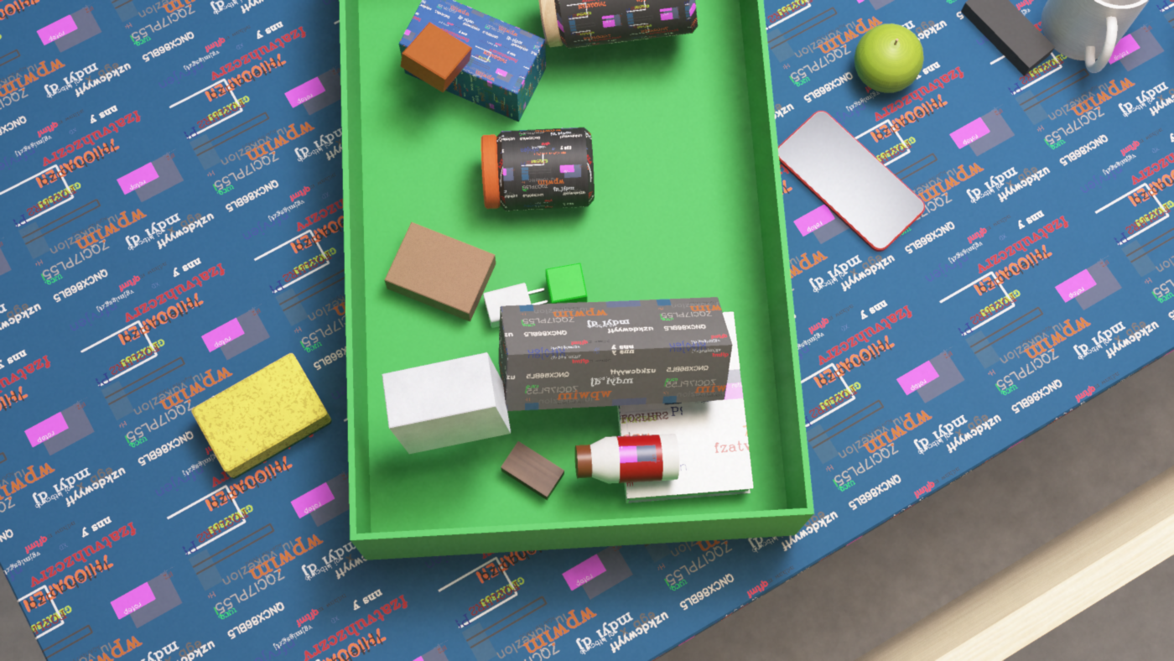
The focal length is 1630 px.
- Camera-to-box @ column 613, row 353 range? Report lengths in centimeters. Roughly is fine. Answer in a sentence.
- The distance between the lens and the box @ column 613, row 353 is 144 cm.
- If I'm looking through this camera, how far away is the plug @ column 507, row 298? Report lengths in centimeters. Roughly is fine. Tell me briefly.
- The depth of the plug @ column 507, row 298 is 156 cm.
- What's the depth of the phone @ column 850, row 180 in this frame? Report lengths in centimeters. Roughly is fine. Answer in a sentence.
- Looking through the camera, the phone @ column 850, row 180 is about 162 cm away.
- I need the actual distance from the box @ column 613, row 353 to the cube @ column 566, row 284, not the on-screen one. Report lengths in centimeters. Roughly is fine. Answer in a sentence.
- In the real scene, the box @ column 613, row 353 and the cube @ column 566, row 284 are separated by 14 cm, point to point.
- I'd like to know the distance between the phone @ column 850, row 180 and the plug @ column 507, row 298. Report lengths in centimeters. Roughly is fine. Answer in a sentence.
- A string stretched from the phone @ column 850, row 180 to the plug @ column 507, row 298 would measure 36 cm.
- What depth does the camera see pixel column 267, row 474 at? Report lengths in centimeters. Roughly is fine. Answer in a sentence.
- The range from the camera to pixel column 267, row 474 is 154 cm.
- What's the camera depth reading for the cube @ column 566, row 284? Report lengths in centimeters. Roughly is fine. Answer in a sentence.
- The camera is separated from the cube @ column 566, row 284 by 155 cm.
